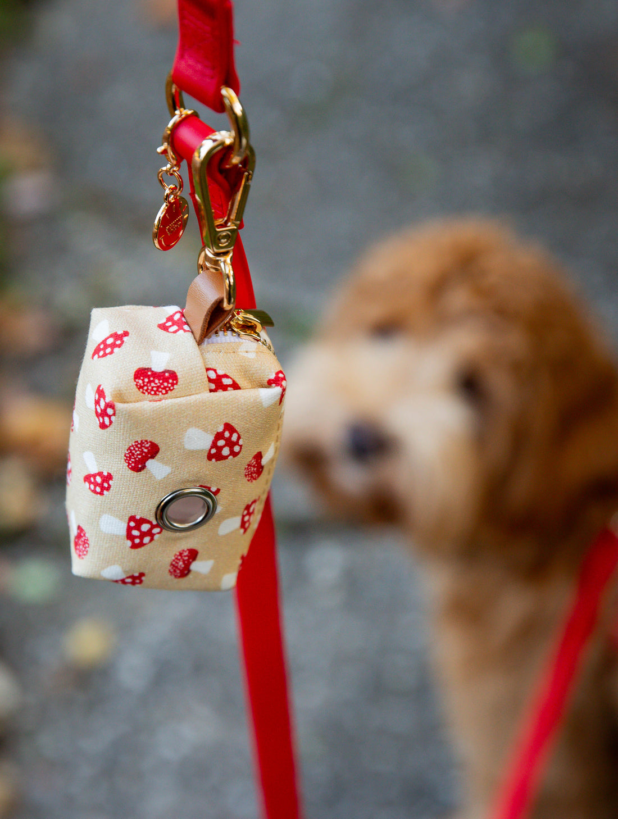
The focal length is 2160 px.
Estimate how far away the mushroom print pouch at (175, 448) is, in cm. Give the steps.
Edges: (175, 305), (175, 589)
Real size ≈ 7.8 cm
Size in pixels = 589 − 305 = 284 px
Distance = focal length × real size / size in pixels = 2160 × 7.8 / 284 = 59.3 cm
